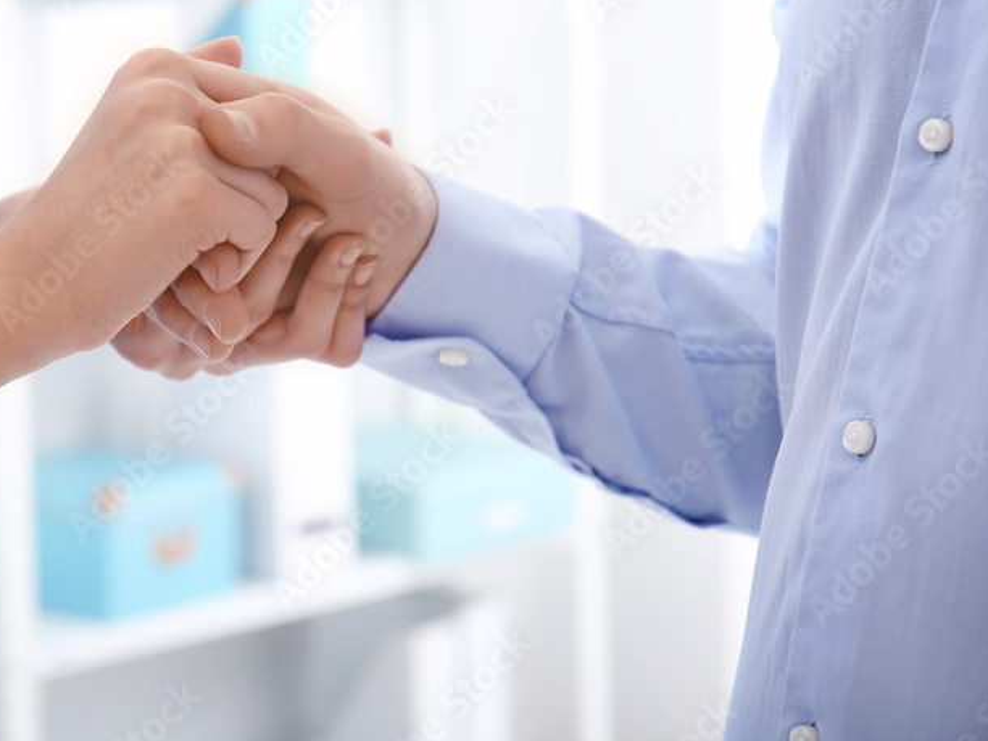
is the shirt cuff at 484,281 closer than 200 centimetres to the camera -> Yes.
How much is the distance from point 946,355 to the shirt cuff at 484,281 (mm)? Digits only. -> 239
